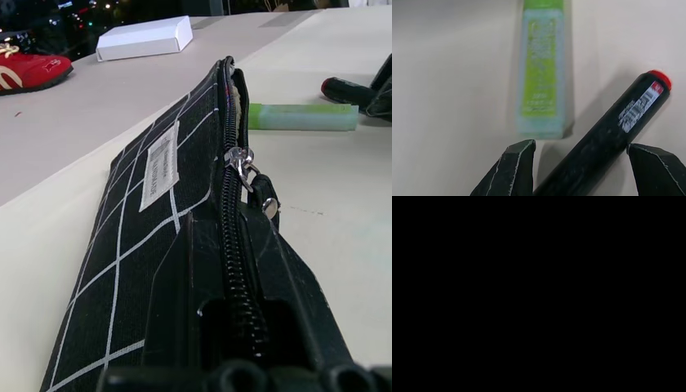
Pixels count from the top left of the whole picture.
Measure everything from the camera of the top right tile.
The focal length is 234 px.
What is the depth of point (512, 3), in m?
0.157
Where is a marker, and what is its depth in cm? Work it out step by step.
Position in the image: (600, 143)
Endpoints: (583, 137), (612, 162)
Span in the image = √((612 − 583)² + (162 − 137)²) = 38 px
Actual span ≈ 1.8 cm
Depth = focal length × actual span / span in the image = 234 × 1.8 / 38 = 11.1 cm
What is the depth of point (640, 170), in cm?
9.5
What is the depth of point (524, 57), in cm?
12.8
